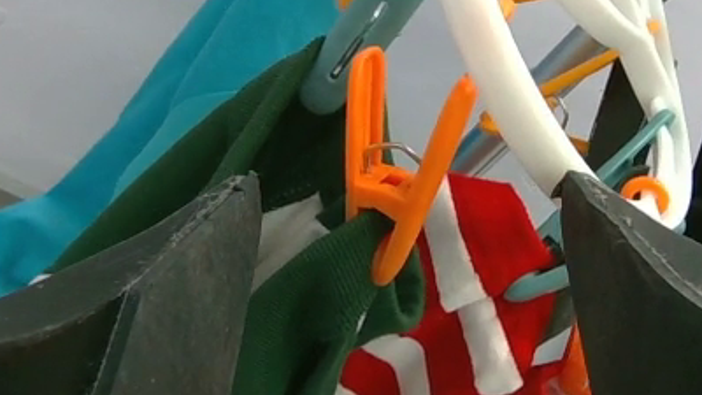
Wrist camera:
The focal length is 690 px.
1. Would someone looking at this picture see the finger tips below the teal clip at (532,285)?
no
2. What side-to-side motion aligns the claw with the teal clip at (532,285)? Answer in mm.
right 38
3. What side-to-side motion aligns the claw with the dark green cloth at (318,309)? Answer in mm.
left 22
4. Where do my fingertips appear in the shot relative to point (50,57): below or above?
below
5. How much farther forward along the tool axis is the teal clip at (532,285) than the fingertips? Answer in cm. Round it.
1
